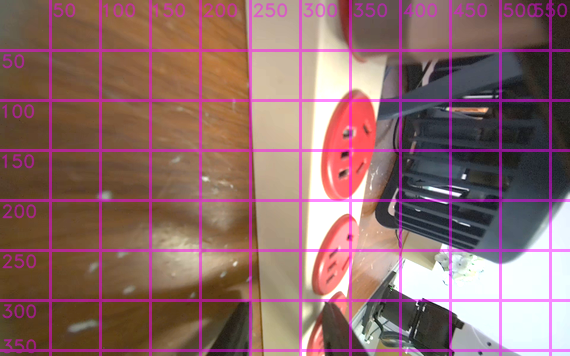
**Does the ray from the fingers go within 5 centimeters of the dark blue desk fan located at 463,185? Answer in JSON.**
{"estimate": false}

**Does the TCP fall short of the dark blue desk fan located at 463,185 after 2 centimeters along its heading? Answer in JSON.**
{"estimate": true}

